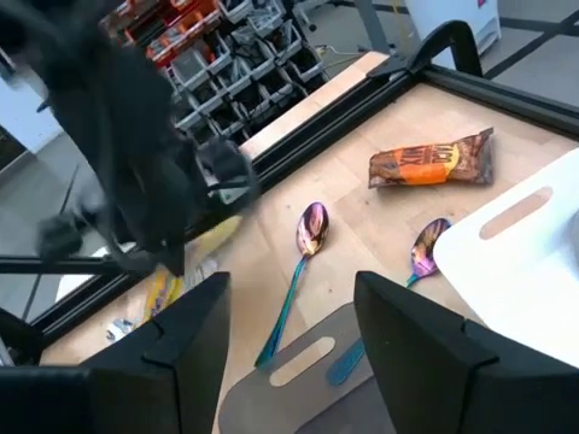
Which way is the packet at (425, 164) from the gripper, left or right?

right

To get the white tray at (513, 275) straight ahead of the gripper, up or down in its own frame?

down

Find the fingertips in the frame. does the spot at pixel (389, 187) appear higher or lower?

higher

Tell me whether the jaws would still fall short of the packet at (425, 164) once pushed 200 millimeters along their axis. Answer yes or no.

yes

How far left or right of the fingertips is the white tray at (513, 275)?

right by 186 millimeters

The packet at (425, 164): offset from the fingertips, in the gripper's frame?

right by 168 millimeters, then down by 33 millimeters, then forward by 306 millimeters

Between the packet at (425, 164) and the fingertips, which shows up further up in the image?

the packet at (425, 164)

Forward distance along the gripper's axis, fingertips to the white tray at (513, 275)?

164 millimeters

